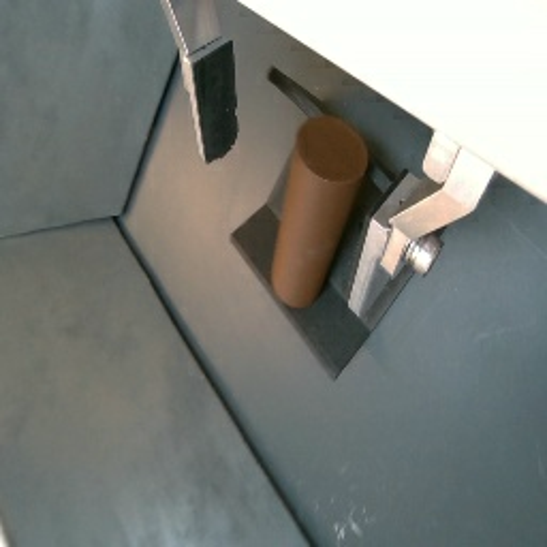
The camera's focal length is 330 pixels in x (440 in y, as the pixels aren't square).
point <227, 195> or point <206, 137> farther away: Point <227, 195>
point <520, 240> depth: 20.4 centimetres
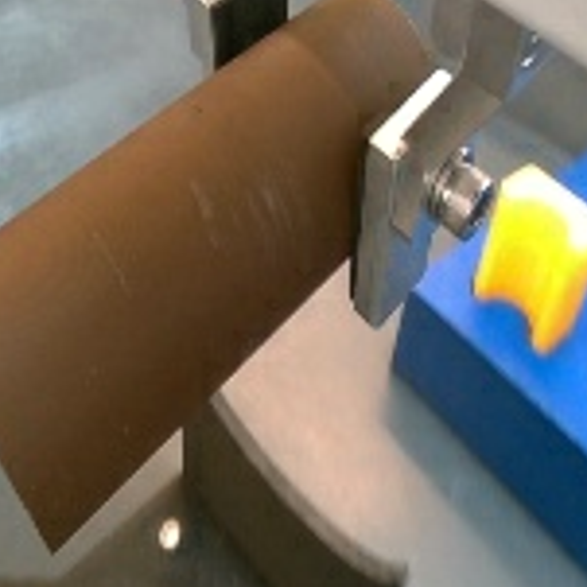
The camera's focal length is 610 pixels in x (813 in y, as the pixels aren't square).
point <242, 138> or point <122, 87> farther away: Point <122, 87>
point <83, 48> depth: 41.8 centimetres
